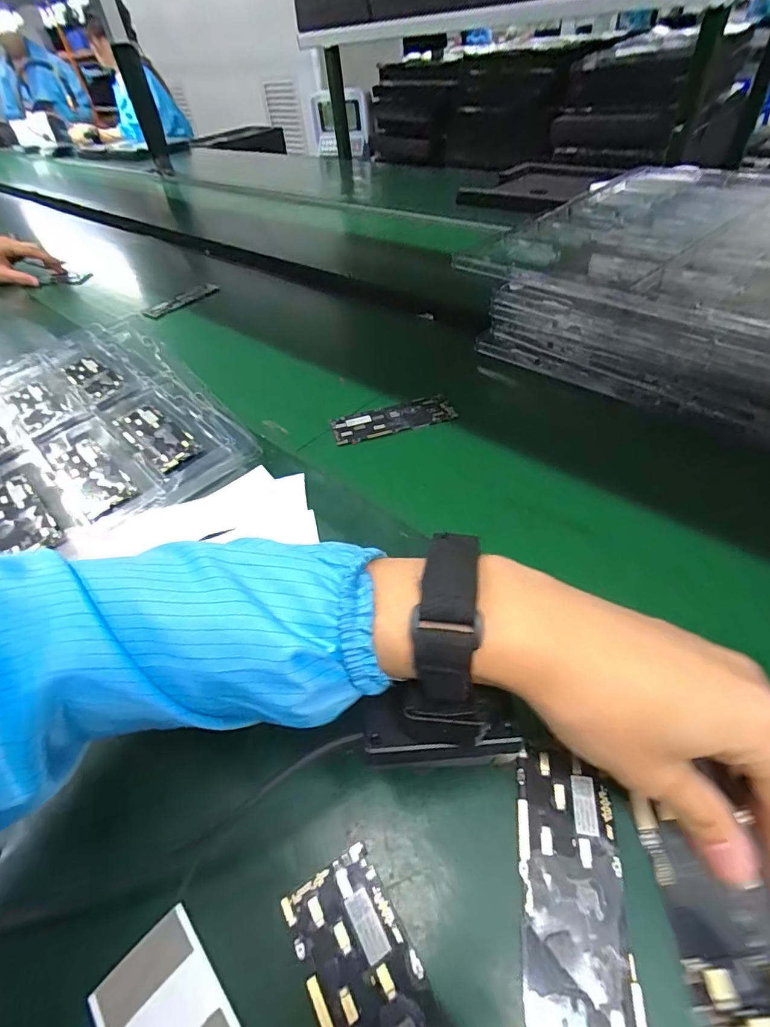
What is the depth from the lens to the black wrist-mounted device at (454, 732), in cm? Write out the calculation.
Edges: (363, 725), (517, 719)
Real size across the view: about 6.7 cm
Size in pixels = sqrt((517 - 363)^2 + (725 - 719)^2) = 154 px
Focal length: about 460 px
Distance from the camera = focal length * real size / size in pixels = 460 * 6.7 / 154 = 20.0 cm
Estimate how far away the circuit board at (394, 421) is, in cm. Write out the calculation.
Edges: (332, 434), (452, 406)
Real size across the view: about 12.7 cm
Size in pixels = sqrt((452 - 332)^2 + (434 - 406)^2) = 123 px
Distance from the camera = focal length * real size / size in pixels = 460 * 12.7 / 123 = 47.5 cm
